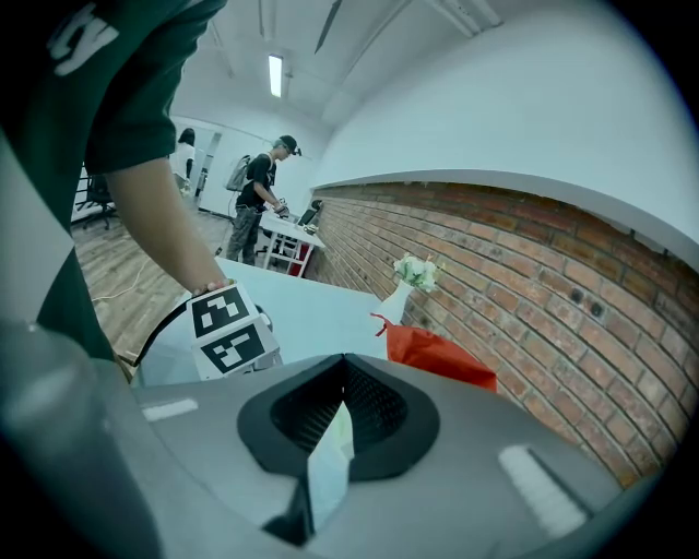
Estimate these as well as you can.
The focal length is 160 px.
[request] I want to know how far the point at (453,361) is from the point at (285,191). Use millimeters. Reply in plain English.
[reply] Measured point to point, the point at (453,361) and the point at (285,191) are 4139 mm apart.
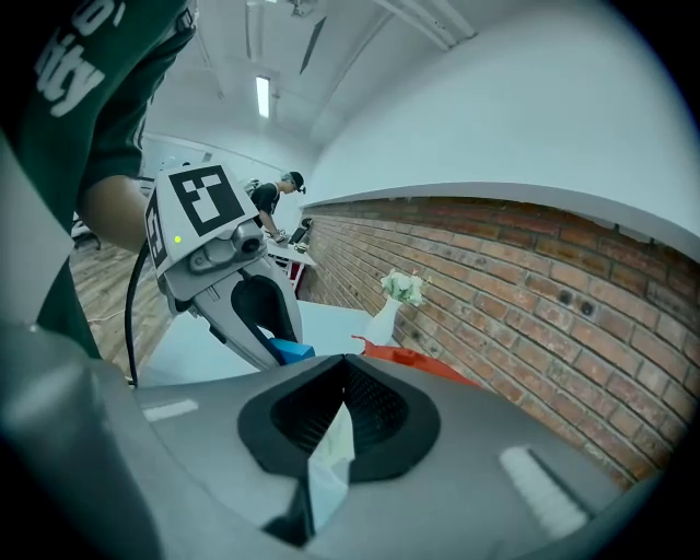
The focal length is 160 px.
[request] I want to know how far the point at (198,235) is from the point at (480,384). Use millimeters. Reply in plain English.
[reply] Measured point to point, the point at (198,235) and the point at (480,384) are 692 mm apart.
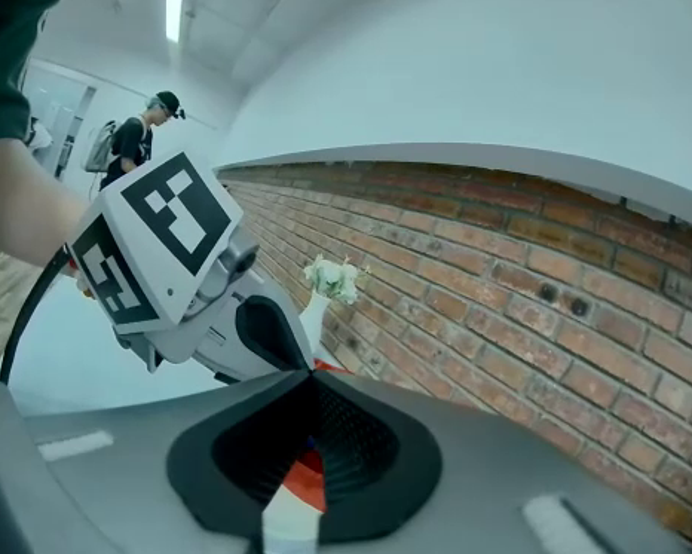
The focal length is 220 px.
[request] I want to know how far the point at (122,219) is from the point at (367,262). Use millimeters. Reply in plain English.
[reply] Measured point to point, the point at (122,219) and the point at (367,262) are 696 mm apart.
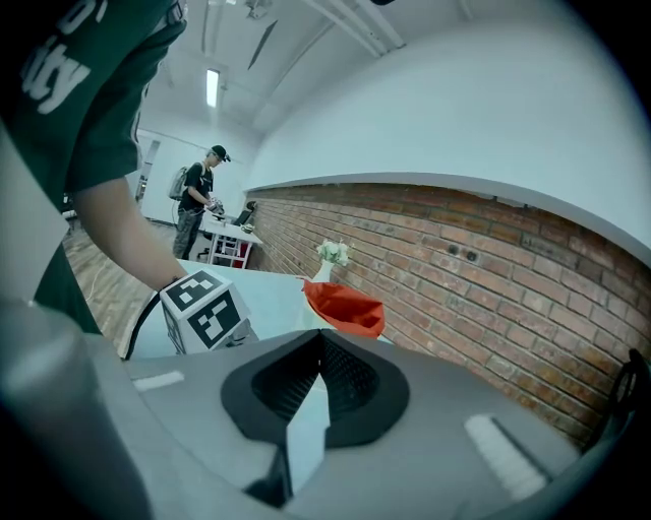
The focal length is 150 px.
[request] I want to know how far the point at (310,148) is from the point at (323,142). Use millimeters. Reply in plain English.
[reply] Measured point to point, the point at (310,148) and the point at (323,142) are 191 mm apart.
